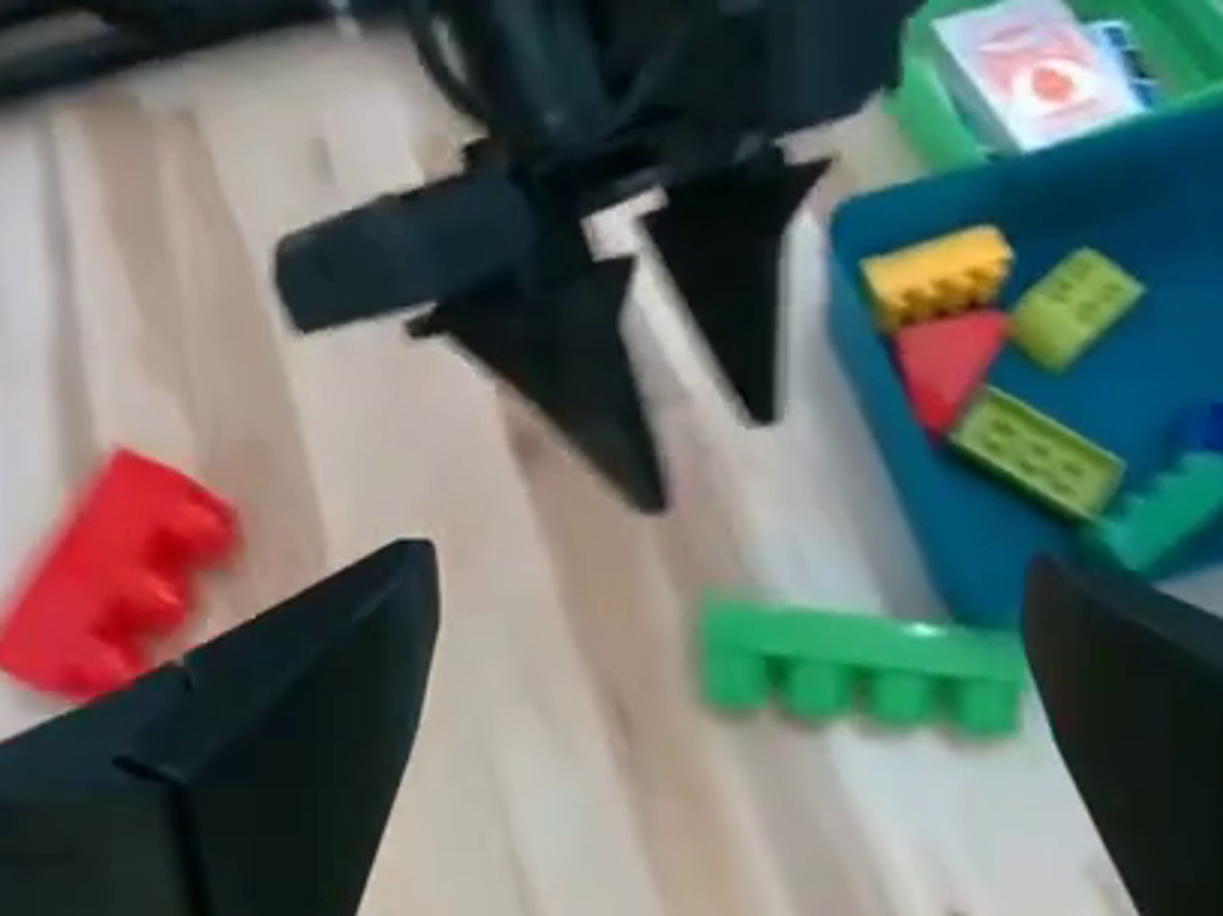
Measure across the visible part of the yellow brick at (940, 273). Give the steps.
Actual size ≈ 3.2 cm
Endpoints: (931, 243), (952, 311)
Size in the image = √((952 − 931)² + (311 − 243)²) = 71 px
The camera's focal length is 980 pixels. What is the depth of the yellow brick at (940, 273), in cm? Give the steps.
Distance = focal length × actual size / size in the image = 980 × 3.2 / 71 = 44.2 cm
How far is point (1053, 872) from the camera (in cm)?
36.0
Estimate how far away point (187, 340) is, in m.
0.461
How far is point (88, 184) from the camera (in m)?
0.501
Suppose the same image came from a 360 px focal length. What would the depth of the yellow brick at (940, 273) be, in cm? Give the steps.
Distance = focal length × actual size / size in the image = 360 × 3.2 / 71 = 16.2 cm
